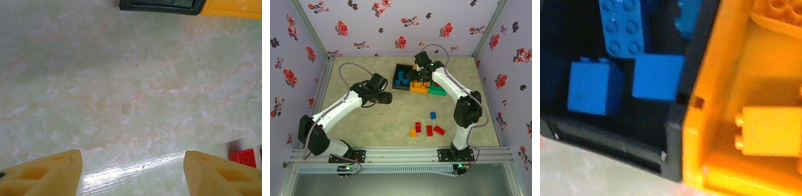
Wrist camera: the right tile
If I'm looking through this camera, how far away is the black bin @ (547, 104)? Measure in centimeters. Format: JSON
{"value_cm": 23.4}
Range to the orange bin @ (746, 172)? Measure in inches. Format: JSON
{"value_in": 7.7}
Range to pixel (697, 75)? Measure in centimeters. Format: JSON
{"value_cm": 17.5}
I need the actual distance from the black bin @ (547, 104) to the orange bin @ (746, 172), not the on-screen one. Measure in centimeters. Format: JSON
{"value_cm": 15.1}
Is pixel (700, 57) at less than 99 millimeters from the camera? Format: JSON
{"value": false}
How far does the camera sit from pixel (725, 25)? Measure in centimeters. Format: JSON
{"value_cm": 17.4}
